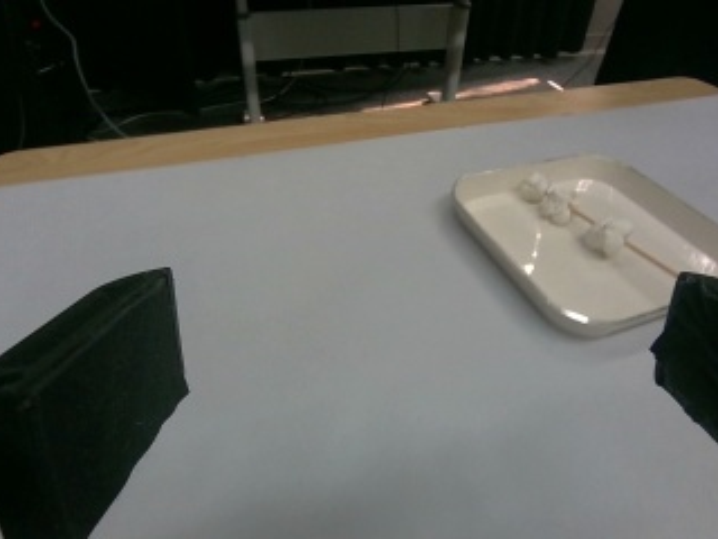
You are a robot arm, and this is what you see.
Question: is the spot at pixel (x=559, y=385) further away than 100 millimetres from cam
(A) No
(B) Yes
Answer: B

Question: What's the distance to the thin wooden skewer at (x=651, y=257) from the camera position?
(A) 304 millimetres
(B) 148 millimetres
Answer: A

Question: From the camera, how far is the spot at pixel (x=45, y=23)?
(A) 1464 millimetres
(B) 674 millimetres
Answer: A

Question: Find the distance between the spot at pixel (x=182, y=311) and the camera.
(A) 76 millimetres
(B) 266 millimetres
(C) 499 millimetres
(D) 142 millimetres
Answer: B

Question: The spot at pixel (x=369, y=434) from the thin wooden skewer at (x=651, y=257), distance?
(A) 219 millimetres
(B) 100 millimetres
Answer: A

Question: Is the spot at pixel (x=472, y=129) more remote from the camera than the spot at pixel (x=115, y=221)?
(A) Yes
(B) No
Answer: A

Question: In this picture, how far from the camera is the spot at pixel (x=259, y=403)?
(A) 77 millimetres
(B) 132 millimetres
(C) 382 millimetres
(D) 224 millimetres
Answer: D

